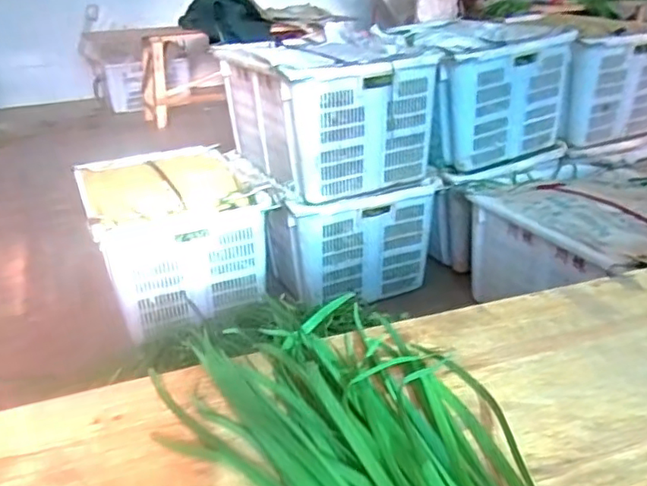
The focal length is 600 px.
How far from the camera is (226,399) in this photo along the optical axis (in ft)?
1.717

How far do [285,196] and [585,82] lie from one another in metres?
1.076

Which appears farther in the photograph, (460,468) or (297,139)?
(297,139)

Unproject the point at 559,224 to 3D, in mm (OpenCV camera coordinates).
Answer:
(576, -45, 1471)

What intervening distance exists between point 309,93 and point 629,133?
134.5cm

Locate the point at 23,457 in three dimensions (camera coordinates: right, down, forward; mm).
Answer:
(-240, 172, 482)

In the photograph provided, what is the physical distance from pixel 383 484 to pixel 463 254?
1680mm

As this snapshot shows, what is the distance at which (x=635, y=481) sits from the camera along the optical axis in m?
0.436

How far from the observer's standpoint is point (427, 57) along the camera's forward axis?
161.4 centimetres

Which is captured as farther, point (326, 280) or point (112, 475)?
point (326, 280)

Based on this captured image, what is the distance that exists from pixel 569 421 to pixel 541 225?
1.073 meters

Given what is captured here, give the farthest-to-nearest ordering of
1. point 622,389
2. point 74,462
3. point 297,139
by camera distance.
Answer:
1. point 297,139
2. point 622,389
3. point 74,462

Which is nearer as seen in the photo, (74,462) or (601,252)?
(74,462)

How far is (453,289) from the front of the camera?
6.658ft

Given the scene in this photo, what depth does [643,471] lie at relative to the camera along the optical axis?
1.459 ft

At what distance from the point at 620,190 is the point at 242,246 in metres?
1.051

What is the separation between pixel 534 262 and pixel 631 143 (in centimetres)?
97.1

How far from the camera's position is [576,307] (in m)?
0.651

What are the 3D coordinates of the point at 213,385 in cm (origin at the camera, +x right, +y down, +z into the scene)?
(-9.9, 12.8, 54.3)

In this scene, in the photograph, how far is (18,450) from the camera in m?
0.490

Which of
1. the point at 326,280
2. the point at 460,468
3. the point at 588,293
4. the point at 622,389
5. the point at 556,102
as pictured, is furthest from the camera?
the point at 556,102

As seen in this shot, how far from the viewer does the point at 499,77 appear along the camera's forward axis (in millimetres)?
1775

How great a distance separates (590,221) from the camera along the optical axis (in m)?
1.467
